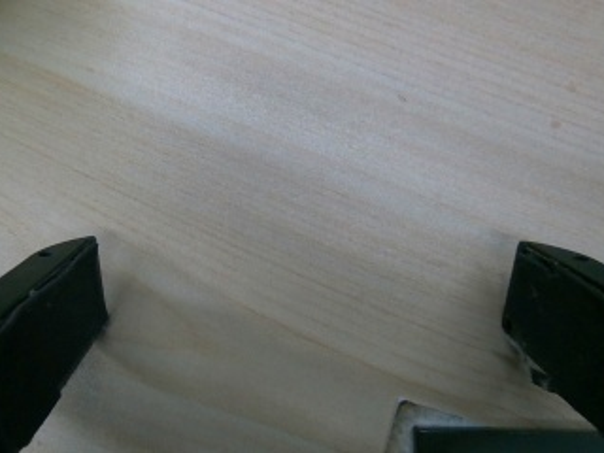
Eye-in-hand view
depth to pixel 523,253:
0.082 m
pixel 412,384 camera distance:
0.096 m
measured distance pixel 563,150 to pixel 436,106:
0.033 m
